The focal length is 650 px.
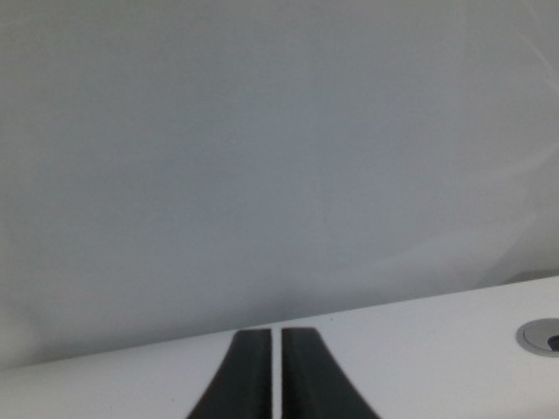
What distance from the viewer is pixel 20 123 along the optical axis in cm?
57.0

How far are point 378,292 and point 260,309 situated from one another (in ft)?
0.394

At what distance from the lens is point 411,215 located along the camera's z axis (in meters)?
0.638

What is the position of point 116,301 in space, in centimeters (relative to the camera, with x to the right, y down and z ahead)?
(-16.2, 9.1, 64.1)

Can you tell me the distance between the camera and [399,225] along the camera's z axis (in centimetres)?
64.0

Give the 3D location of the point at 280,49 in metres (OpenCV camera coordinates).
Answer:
(0.001, -0.141, 0.568)

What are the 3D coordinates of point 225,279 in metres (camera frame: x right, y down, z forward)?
(-0.054, 0.070, 0.642)

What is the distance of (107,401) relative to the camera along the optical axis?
56.0 cm

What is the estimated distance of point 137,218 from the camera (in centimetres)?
61.2

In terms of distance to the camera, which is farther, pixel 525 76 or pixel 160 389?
pixel 525 76

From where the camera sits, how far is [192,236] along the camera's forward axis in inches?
24.54

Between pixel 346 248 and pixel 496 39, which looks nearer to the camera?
pixel 496 39

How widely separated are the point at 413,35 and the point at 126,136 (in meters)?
0.273

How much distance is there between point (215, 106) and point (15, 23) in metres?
0.182

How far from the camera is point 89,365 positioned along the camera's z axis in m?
0.626

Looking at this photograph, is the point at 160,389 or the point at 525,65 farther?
the point at 525,65

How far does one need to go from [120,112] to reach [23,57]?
0.092 metres

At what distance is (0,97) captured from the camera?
561mm

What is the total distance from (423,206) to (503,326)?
13.4 centimetres

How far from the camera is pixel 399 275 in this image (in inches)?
25.92

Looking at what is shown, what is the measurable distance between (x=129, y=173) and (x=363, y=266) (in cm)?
24.7
